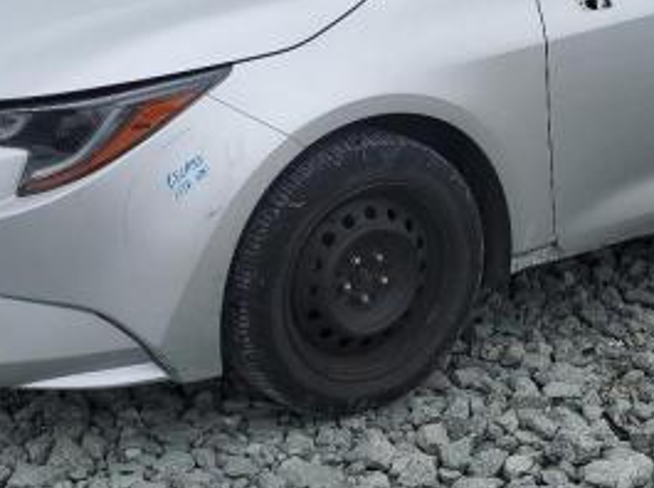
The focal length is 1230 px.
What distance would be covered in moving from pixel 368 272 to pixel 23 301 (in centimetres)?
78

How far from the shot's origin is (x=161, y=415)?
3184 millimetres

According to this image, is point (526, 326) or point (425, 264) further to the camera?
point (526, 326)

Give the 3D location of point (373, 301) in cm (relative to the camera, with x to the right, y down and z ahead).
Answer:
(12, 14, 300)

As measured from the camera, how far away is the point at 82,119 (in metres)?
2.70

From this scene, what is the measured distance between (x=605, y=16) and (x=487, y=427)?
1.11 meters

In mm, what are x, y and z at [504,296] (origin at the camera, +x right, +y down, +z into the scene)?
(542, 163, 3749)

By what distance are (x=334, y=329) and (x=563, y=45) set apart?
0.93 metres

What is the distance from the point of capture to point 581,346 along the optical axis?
3472 mm

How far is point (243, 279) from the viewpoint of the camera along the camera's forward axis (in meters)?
2.80

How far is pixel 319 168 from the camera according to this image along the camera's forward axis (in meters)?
2.80

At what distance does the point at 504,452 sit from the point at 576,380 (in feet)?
1.31

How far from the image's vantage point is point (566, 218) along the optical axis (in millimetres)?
3236

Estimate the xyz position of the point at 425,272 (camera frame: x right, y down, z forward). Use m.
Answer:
(0.24, 0.07, 3.05)

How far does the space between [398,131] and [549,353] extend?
88 cm

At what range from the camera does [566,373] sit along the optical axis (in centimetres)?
332

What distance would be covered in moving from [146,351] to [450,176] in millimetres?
808

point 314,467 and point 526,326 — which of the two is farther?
point 526,326

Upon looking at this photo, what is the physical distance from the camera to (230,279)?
2801 millimetres

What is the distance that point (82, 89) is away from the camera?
8.86 ft
